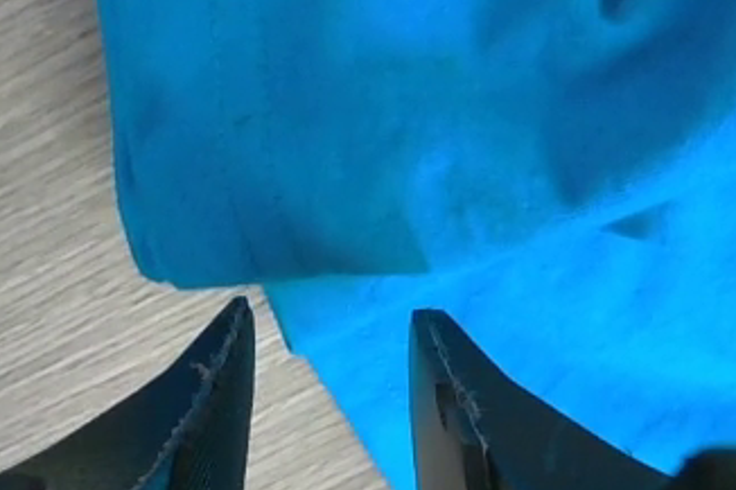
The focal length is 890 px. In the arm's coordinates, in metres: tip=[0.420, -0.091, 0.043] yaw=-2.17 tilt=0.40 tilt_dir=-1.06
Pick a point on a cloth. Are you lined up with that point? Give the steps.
Cloth: pixel (723, 159)
Where the gripper would land: (312, 236)
Error right in the picture ≈ 0.046 m
Error up in the picture ≈ 0.039 m
Picture right, in the arm's axes = (cos(yaw), sin(yaw)) = (cos(-2.17), sin(-2.17)) = (-0.564, -0.826)
Picture up, in the arm's axes = (-sin(yaw), cos(yaw)) = (0.826, -0.564)
Move = error right × picture right + error up × picture up = 0.046 × (-0.564, -0.826) + 0.039 × (0.826, -0.564) = (0.006, -0.060) m
Goal = tip + move = (0.420, -0.091) + (0.006, -0.060) = (0.426, -0.151) m
Length of the move = √(0.006² + (-0.060)²) = 0.060 m
Lined up (within 0.02 m)? 0.060 ≥ 0.02, so no
